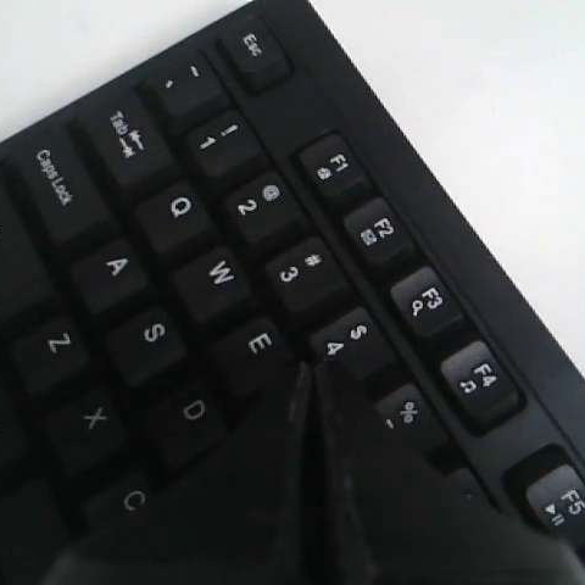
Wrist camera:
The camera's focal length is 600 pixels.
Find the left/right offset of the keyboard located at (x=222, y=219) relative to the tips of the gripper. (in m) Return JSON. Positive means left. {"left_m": 0.02}
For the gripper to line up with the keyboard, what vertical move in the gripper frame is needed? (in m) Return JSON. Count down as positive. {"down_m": -0.03}
